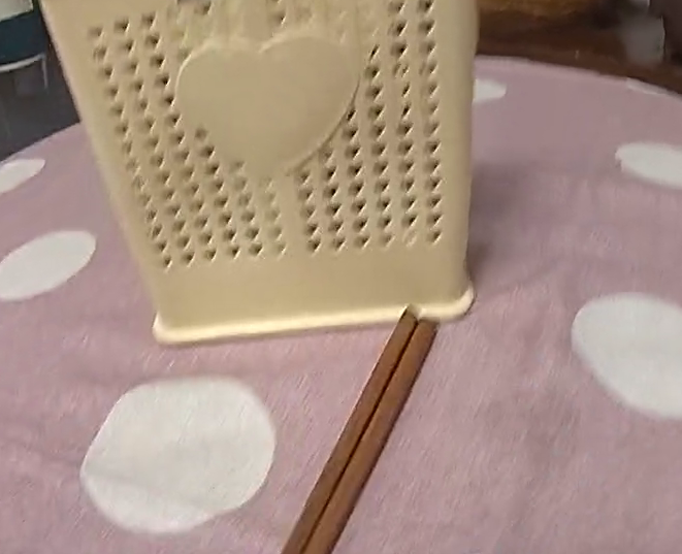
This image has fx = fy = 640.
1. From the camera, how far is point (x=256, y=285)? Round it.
About 10 inches.
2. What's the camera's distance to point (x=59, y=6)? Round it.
Point (x=59, y=6) sits about 7 inches away.
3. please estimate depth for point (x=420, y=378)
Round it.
It's 9 inches away.
